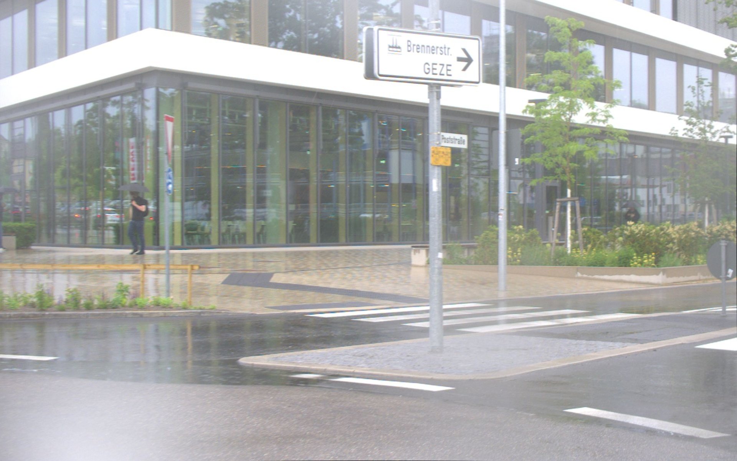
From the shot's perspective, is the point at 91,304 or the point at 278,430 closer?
the point at 278,430

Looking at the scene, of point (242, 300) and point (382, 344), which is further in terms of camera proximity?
point (242, 300)

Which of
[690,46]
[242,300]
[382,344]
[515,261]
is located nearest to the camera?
[382,344]

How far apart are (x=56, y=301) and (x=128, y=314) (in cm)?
119

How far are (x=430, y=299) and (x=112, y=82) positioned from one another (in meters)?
20.5

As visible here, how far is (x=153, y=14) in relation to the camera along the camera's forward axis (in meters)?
38.2

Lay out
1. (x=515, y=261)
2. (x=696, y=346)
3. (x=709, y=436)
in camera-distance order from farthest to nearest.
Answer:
(x=515, y=261) > (x=696, y=346) > (x=709, y=436)

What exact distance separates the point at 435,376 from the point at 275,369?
187 cm

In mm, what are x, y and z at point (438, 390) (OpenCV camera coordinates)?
(639, 1442, 11635)

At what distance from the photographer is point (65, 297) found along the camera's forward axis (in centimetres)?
2015

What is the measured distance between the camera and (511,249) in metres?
31.5

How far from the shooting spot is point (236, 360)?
1426 cm

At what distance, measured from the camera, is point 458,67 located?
1435 centimetres

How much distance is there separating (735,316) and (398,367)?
8.00m

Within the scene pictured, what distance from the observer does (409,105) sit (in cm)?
4747

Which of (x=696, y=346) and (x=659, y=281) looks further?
(x=659, y=281)

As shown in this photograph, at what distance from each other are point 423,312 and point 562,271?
9324 millimetres

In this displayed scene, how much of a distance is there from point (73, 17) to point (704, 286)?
984 inches

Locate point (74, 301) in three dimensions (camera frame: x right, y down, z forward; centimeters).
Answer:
(-430, 111, 1936)

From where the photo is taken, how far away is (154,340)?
2055 cm

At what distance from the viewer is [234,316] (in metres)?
19.4

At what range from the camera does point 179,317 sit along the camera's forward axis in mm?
19097

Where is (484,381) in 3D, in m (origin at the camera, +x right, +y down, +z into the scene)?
(1.10, 1.43, 12.20)
